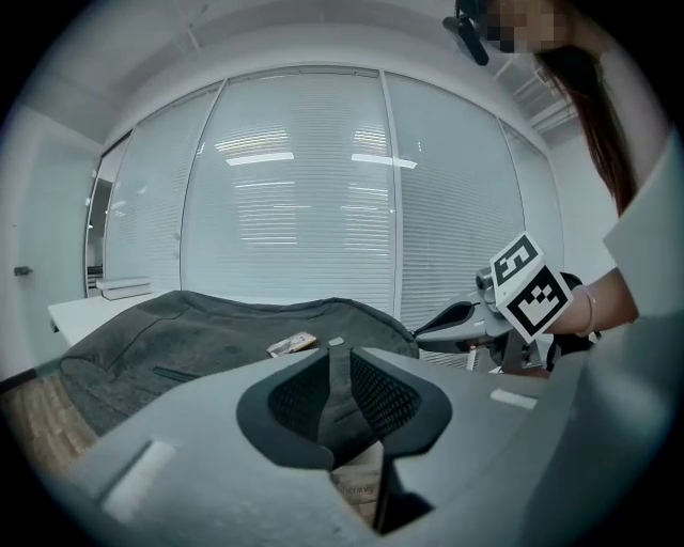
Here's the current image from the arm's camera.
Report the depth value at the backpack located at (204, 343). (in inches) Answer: 6.6
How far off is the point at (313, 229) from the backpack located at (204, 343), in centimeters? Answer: 61.0
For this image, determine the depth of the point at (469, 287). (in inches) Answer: 30.6
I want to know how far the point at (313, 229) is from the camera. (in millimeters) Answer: 703
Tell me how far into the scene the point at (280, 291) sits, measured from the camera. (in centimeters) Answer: 70.2
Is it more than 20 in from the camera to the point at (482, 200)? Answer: Yes.
